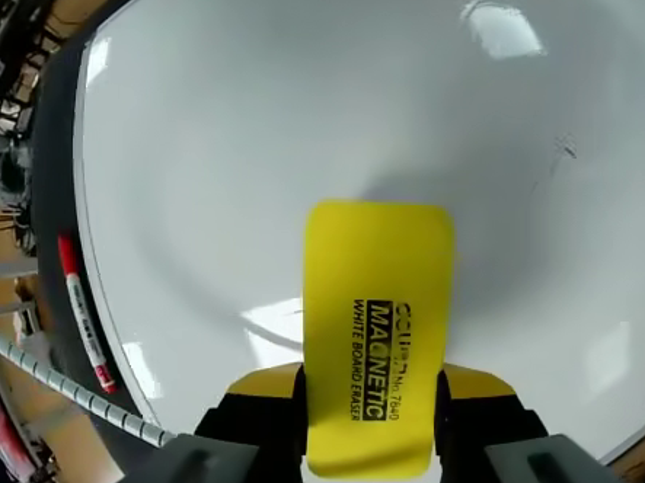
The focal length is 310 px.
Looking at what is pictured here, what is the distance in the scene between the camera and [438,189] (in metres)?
0.16

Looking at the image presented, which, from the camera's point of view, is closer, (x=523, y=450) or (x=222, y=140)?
(x=523, y=450)

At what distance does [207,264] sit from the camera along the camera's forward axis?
0.18 m

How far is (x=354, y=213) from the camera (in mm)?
94

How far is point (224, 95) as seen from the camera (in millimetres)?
179

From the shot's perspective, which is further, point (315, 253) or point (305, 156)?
point (305, 156)

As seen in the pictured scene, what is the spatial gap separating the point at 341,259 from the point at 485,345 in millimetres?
118

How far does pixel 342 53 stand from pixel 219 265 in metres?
0.15

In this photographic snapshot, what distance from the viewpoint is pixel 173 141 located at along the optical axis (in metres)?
0.19

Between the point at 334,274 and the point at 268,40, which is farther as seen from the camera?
the point at 268,40

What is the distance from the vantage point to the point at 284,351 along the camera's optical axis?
17.3 cm

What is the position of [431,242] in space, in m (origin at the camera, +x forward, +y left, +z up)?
(0.091, -0.034, 0.000)

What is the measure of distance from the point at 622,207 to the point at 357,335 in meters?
0.20

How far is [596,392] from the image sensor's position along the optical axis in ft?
0.44

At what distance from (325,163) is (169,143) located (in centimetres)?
11.4

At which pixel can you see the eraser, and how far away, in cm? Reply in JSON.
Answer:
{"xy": [376, 332], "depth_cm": 9.0}

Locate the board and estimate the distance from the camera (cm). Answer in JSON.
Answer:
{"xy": [235, 112], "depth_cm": 17.8}

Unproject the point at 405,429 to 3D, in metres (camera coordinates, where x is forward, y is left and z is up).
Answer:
(0.086, -0.025, -0.063)

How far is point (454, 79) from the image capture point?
152 millimetres
